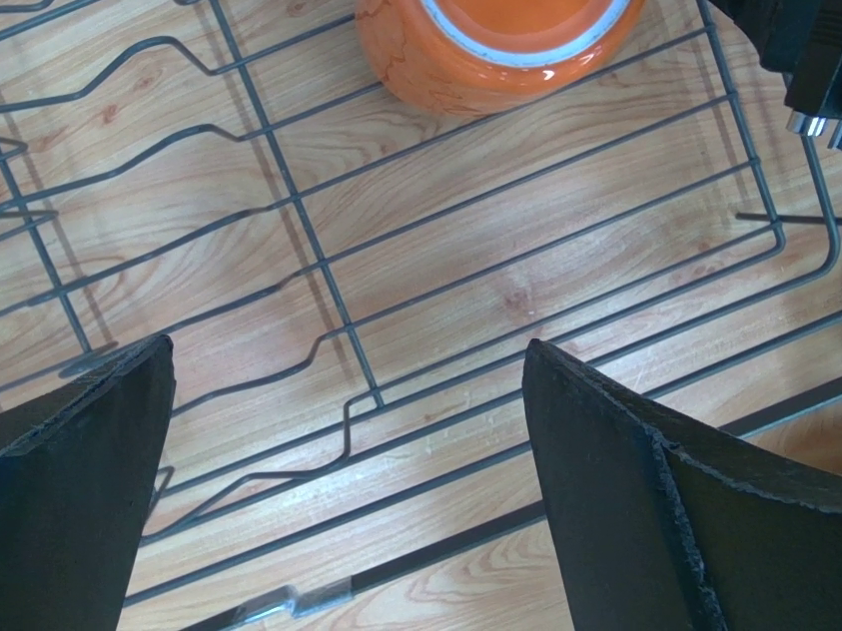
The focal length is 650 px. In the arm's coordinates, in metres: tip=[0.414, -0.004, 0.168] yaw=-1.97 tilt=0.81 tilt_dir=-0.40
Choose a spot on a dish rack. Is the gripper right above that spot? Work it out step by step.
Dish rack: pixel (304, 213)
Going straight down, the gripper lands at: (349, 297)
Error right in the picture ≈ -0.022 m
Error up in the picture ≈ 0.039 m
Picture right, in the arm's axes = (cos(yaw), sin(yaw)) = (cos(-1.97), sin(-1.97)) = (-0.389, -0.921)
Picture up, in the arm's axes = (-sin(yaw), cos(yaw)) = (0.921, -0.389)
Move = error right * picture right + error up * picture up = -0.022 * (-0.389, -0.921) + 0.039 * (0.921, -0.389) = (0.044, 0.005) m
Goal = tip + move = (0.414, -0.004) + (0.044, 0.005) = (0.458, 0.001) m
Length of the move = sqrt(0.044^2 + 0.005^2) = 0.044 m
Lined up (within 0.02 m)? 0.044 >= 0.02, so no
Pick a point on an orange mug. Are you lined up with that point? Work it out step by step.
Orange mug: pixel (506, 2)
Going straight down, the gripper lands at: (349, 297)
Error right in the picture ≈ 0.046 m
Error up in the picture ≈ 0.097 m
Picture right, in the arm's axes = (cos(yaw), sin(yaw)) = (cos(-1.97), sin(-1.97)) = (-0.389, -0.921)
Picture up, in the arm's axes = (-sin(yaw), cos(yaw)) = (0.921, -0.389)
Move = error right * picture right + error up * picture up = 0.046 * (-0.389, -0.921) + 0.097 * (0.921, -0.389) = (0.071, -0.080) m
Goal = tip + move = (0.414, -0.004) + (0.071, -0.080) = (0.485, -0.084) m
Length of the move = sqrt(0.071^2 + (-0.080)^2) = 0.107 m
Lined up (within 0.02 m)? 0.107 >= 0.02, so no
